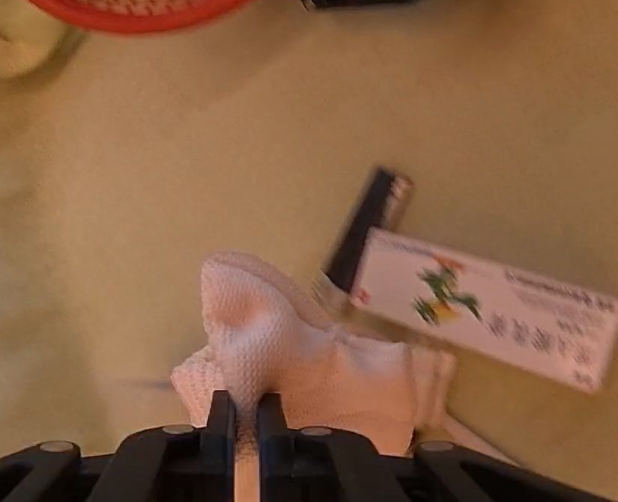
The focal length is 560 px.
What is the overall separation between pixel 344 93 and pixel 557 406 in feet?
0.663

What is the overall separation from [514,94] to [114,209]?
308 mm

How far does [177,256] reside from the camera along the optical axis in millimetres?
369

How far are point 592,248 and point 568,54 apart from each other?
94 millimetres

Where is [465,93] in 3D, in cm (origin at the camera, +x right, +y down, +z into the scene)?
(8.0, -8.0, 26.6)

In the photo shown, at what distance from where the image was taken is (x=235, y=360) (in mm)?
142

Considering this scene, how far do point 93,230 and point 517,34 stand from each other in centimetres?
34.7

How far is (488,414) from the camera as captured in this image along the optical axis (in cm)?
24.0

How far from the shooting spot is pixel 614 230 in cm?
21.9

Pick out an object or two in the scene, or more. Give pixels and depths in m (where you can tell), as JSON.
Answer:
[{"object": "white knitted sock", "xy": [309, 340]}, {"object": "black lighter", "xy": [369, 228], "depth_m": 0.280}]

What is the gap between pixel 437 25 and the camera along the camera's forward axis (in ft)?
0.915

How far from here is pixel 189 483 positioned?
96 mm

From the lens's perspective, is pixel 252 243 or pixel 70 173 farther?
pixel 70 173

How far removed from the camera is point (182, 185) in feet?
1.239

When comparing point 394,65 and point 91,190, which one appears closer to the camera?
point 394,65

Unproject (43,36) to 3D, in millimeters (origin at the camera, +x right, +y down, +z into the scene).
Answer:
(-260, -220, 479)

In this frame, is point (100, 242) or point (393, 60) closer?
point (393, 60)

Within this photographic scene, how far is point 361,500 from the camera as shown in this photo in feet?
0.252
